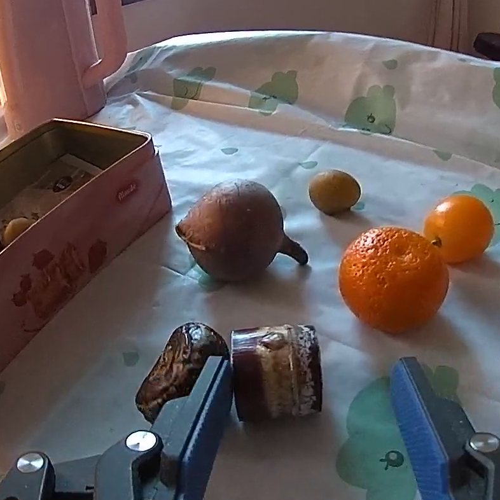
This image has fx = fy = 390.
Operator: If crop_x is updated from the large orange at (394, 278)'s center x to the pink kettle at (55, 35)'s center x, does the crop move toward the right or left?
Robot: left
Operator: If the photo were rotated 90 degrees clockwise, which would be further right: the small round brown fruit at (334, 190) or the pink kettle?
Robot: the pink kettle
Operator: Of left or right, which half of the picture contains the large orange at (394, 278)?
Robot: right
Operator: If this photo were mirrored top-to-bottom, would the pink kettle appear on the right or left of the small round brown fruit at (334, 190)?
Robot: left
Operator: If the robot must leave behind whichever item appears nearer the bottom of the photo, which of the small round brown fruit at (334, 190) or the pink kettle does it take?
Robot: the pink kettle
